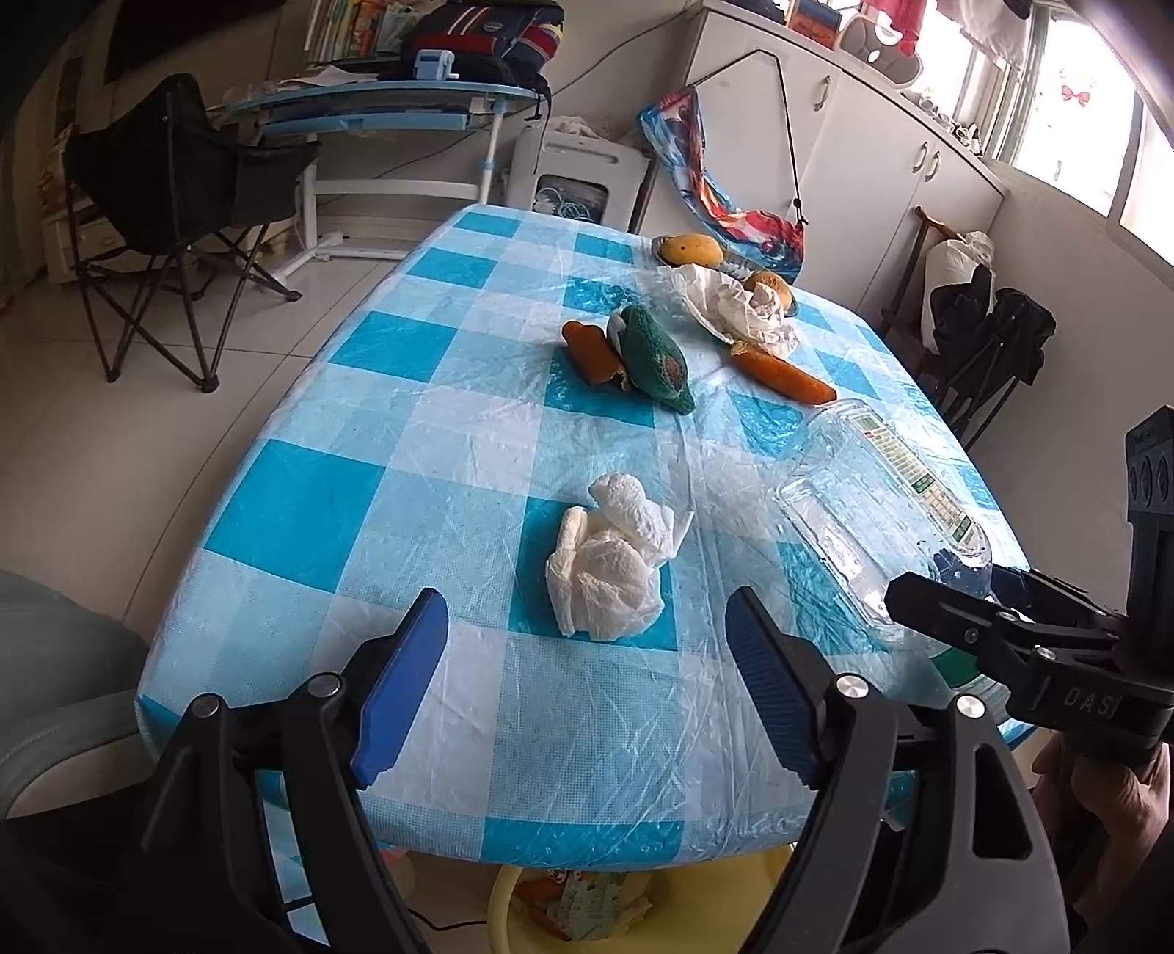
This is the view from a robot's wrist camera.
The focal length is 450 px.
gripper opening for the green plush toy: 2.7 cm
the white tissue at <609, 555> camera distance: 13.6 cm
the white tissue at <609, 555> measured width: 3.4 cm
